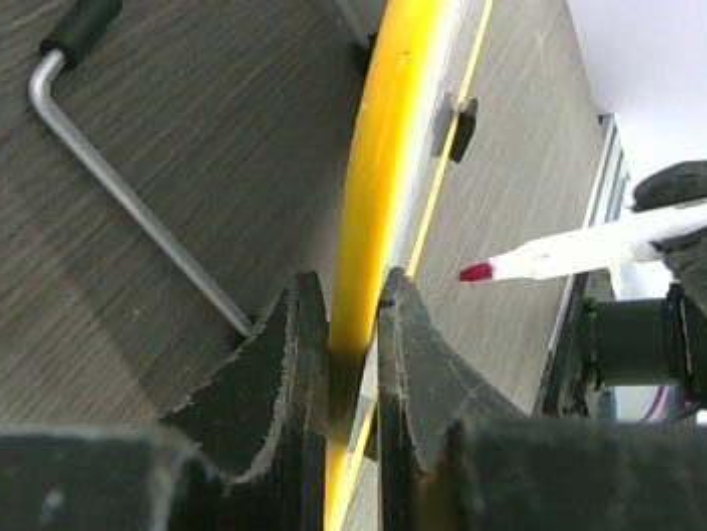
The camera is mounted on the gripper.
[request] how far the point at <438, 1> from the point at <481, 79>
[centimetres] Reply in plain English.
[reply] They're about 41.0 centimeters apart.
[request] how far the point at <607, 135> from the point at <258, 407>
[centimetres] Reply in plain English.
[reply] They're about 76.8 centimeters apart.
[request] how far the point at <501, 81> from the point at <497, 202>
[centimetres] Reply in plain English.
[reply] They're about 9.0 centimeters apart.
